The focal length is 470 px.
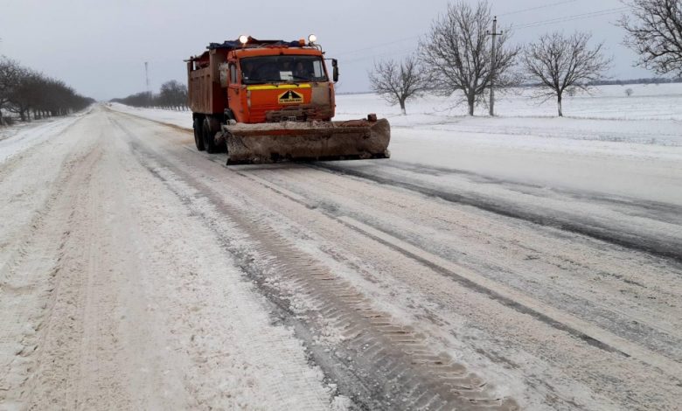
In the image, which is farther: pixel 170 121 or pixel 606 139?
pixel 170 121

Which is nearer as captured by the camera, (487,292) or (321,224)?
(487,292)

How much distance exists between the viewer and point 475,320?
2.79 metres

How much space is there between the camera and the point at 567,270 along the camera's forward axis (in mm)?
3506

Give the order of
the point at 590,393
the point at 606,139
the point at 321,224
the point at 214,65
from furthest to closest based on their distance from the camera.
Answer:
1. the point at 606,139
2. the point at 214,65
3. the point at 321,224
4. the point at 590,393

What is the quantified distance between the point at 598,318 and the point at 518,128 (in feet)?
69.2

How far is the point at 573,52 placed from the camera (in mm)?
31625

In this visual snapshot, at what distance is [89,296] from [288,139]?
589 centimetres

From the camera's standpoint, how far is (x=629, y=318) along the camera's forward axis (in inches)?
109

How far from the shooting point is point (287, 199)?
614cm

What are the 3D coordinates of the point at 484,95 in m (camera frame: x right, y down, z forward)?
(10.75, -8.20, 34.88)

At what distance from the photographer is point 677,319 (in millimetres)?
2744

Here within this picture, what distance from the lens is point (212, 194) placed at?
6.64m

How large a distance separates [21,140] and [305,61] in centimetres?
1926

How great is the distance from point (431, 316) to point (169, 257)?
7.66 ft

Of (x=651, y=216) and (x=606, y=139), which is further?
(x=606, y=139)

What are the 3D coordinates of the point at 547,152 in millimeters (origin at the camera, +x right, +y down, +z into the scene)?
(4764, -1219, 10750)

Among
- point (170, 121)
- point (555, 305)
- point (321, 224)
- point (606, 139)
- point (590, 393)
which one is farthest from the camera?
point (170, 121)

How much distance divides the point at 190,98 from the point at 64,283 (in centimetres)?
1208

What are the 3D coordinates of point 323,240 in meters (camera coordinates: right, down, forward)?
(-0.16, 0.33, 4.35)

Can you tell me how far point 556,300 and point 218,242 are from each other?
2.90m

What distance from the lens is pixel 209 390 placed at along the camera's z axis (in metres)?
2.23

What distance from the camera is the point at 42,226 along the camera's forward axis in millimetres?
5160
